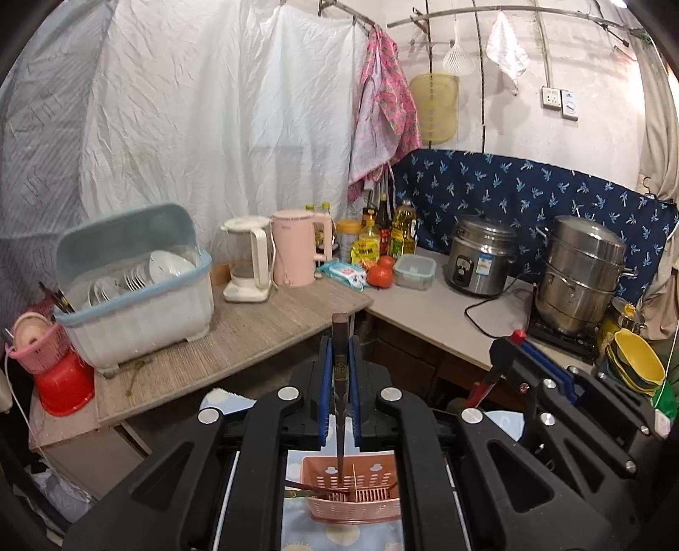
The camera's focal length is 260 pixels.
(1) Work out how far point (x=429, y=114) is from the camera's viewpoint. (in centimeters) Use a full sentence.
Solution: Point (x=429, y=114) appears at a camera distance of 109.8 centimeters.
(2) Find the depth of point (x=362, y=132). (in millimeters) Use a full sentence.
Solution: Point (x=362, y=132) sits 1053 millimeters from the camera.
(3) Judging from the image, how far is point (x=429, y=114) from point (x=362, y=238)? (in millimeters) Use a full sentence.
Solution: From point (x=429, y=114) to point (x=362, y=238) it is 779 millimeters.
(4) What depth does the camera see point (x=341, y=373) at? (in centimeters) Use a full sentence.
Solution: Seen from the camera, point (x=341, y=373) lies at a depth of 12.0 centimeters.
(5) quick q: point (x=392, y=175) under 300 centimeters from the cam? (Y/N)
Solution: Y
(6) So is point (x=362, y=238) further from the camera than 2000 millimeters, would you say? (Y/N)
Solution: N
